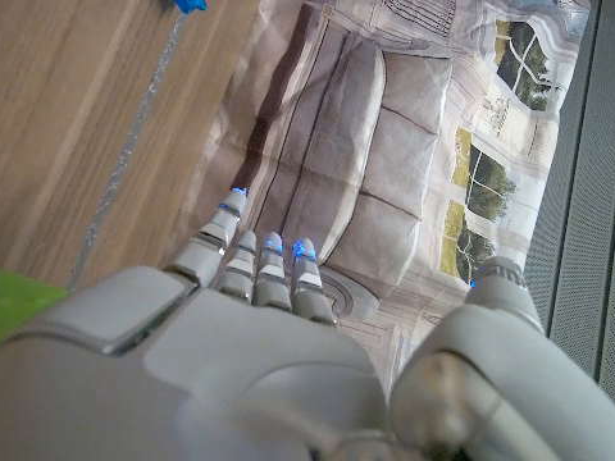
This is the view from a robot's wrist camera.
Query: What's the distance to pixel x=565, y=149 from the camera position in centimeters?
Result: Around 148.3 cm.
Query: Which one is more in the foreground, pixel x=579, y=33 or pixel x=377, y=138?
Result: Pixel x=377, y=138.
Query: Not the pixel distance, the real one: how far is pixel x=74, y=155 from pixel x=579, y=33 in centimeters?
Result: Around 126.9 cm.
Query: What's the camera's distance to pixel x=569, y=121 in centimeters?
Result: Around 152.2 cm.
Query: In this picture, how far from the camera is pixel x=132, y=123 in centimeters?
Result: Around 28.6 cm.
